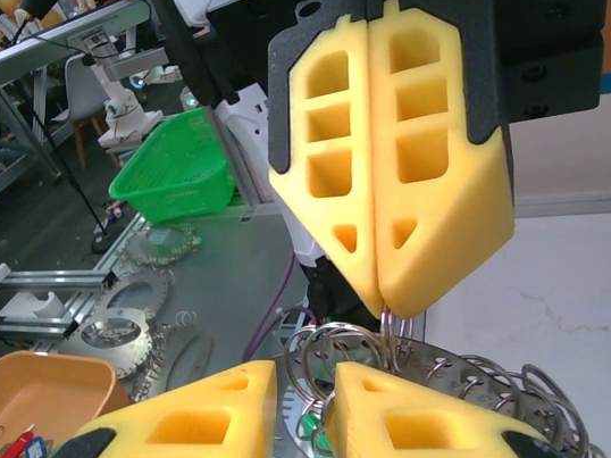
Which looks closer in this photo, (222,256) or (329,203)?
(329,203)

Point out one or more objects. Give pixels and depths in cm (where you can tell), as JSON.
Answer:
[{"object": "small green tag", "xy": [331, 452]}, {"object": "keyring", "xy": [387, 343]}, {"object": "green basket", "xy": [172, 166], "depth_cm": 108.4}]

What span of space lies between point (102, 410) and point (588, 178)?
767mm

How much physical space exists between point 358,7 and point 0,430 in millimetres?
744

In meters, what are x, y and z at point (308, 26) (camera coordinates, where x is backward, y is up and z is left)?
(-0.108, 0.049, -0.001)

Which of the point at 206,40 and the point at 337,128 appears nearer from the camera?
the point at 337,128

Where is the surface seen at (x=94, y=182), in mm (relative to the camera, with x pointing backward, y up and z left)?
(-3267, 345, 1560)

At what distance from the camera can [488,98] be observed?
8.2 centimetres

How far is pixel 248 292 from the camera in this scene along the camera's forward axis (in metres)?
0.692

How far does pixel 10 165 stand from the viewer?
3334 millimetres

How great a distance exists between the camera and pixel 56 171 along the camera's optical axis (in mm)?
3496

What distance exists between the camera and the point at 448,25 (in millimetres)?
90

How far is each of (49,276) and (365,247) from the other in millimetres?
927

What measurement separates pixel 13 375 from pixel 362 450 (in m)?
0.743

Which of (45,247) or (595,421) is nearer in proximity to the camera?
(595,421)

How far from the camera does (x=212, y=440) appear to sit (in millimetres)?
72

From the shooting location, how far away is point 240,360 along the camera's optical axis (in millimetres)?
594

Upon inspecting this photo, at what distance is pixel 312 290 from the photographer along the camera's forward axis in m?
0.492
